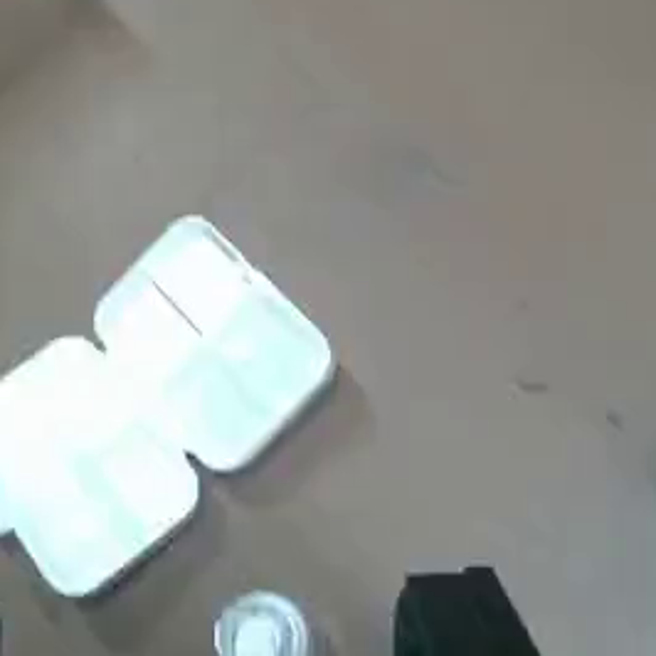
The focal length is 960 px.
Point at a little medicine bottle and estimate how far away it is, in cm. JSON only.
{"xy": [260, 639], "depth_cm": 33.7}
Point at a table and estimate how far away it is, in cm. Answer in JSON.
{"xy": [573, 60], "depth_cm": 46.0}
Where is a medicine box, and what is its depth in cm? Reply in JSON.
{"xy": [141, 403], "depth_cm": 42.9}
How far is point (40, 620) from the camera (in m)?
0.414
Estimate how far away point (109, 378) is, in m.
0.439
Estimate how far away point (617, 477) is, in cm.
37.5
